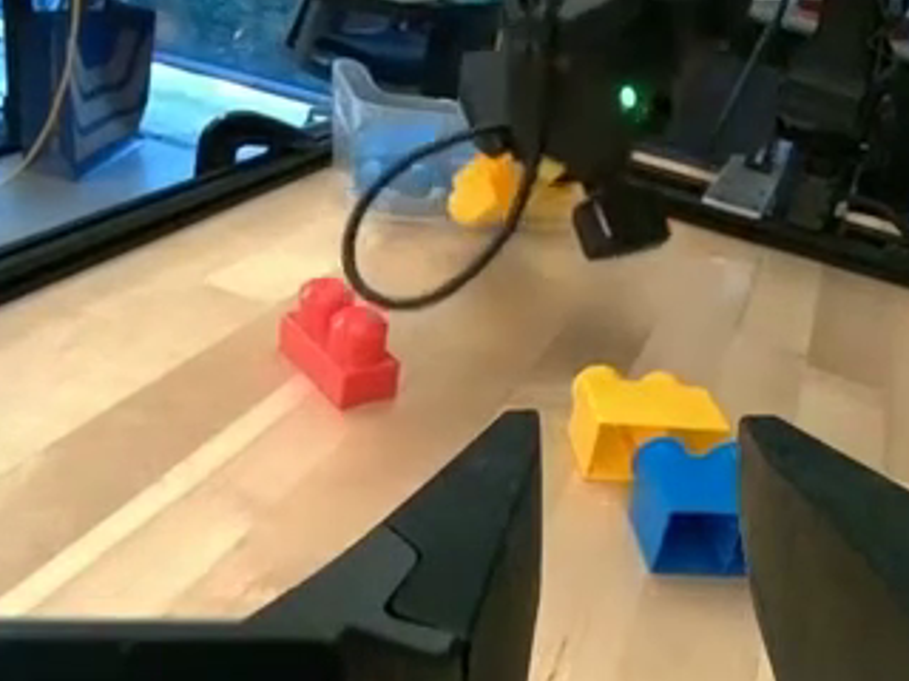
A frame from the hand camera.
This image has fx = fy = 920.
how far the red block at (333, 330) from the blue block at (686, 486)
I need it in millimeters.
175 mm
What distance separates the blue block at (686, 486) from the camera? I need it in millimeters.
367 mm
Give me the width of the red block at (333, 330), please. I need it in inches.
1.7 in
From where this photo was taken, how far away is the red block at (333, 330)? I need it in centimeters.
42.7 cm
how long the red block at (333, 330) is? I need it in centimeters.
6.5 cm
